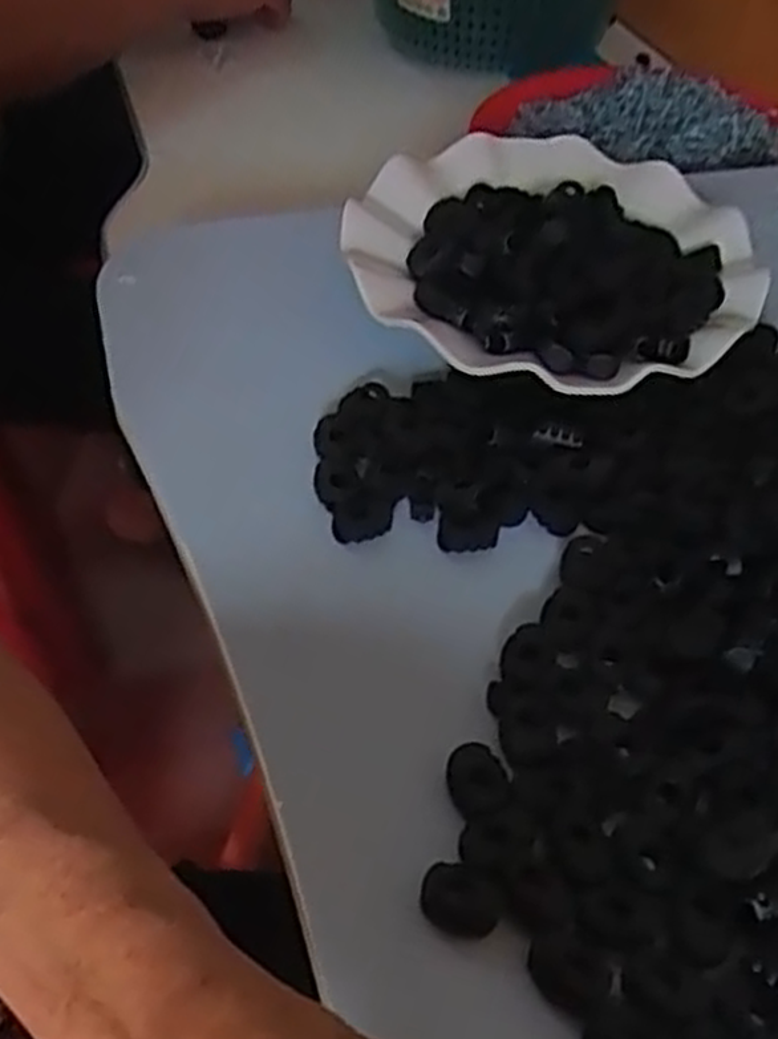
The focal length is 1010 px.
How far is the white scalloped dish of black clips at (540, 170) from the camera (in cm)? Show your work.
Opposite edges: (342, 216), (766, 303)
Real size: about 19.2 cm
Apparent size = sqrt((766 - 342)^2 + (303 - 216)^2) = 433 px
Depth = focal length * real size / apparent size = 1010 * 19.2 / 433 = 44.8 cm
